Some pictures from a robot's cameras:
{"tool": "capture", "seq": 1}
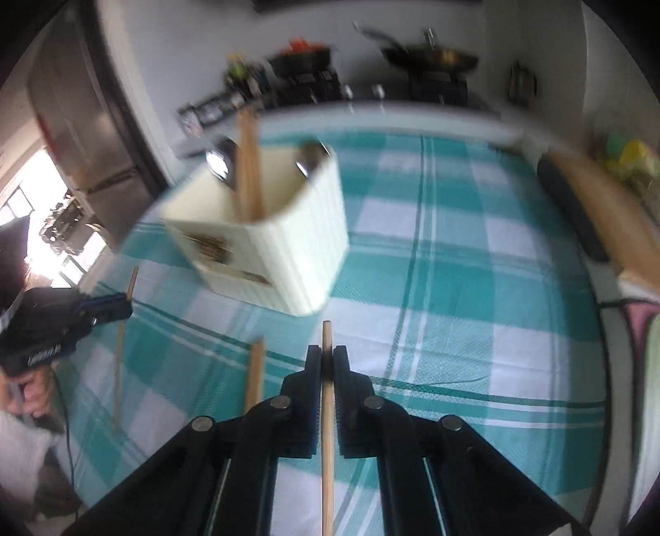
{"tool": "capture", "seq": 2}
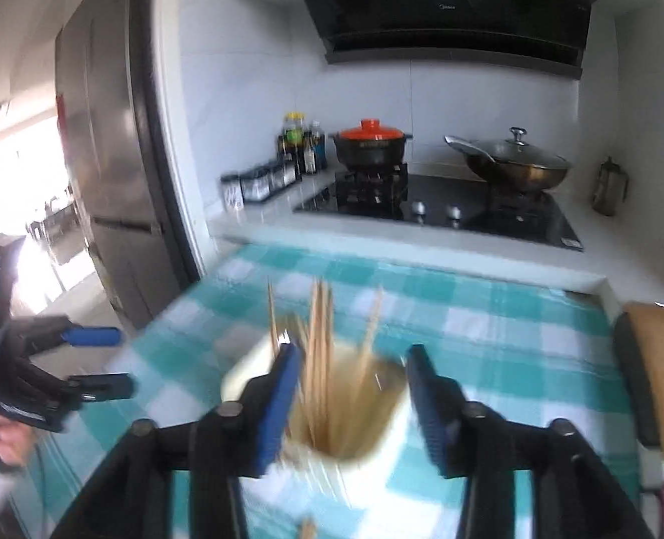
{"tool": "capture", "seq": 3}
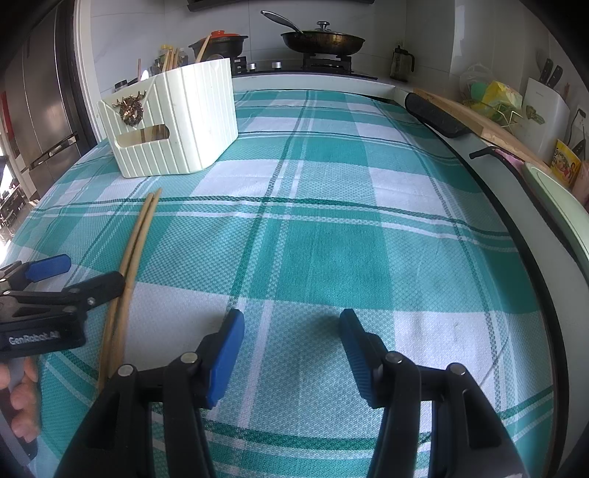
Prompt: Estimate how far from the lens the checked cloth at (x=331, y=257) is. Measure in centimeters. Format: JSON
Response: {"result_cm": 15.3}

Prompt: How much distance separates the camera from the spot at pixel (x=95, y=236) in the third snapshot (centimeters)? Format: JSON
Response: {"result_cm": 17.4}

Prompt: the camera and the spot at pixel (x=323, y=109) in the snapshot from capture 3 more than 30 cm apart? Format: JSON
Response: {"result": true}

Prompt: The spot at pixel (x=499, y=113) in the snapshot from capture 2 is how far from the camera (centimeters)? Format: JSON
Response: {"result_cm": 85.5}

